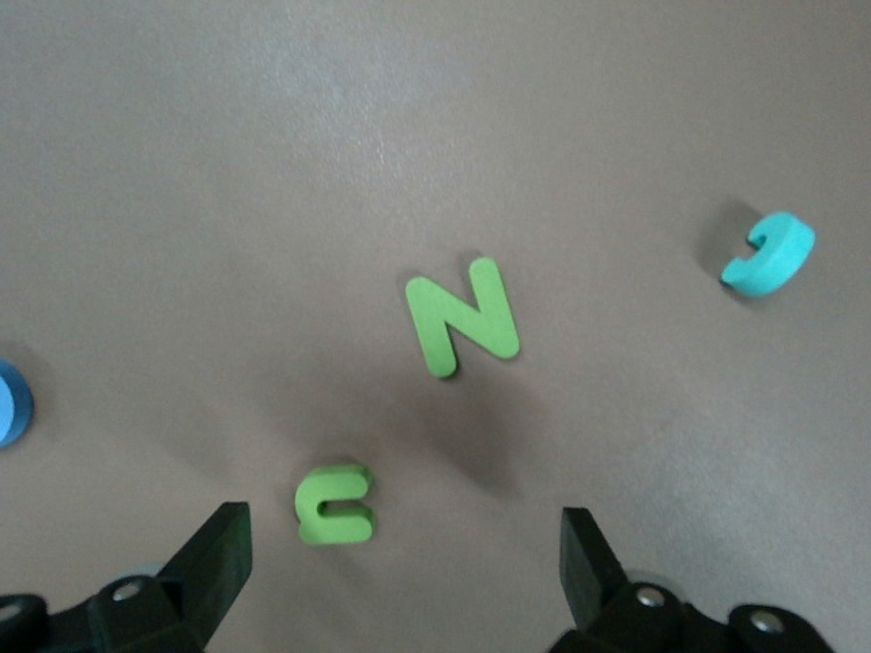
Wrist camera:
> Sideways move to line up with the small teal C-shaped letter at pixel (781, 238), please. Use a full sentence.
The lateral offset of the small teal C-shaped letter at pixel (781, 238) from the gripper fingertips is 106 millimetres to the right.
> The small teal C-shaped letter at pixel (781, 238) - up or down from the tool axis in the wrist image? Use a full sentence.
Going by the hand-eye camera, the hand must shift toward the small teal C-shaped letter at pixel (781, 238) up.
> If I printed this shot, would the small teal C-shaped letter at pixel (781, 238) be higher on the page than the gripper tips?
Yes.
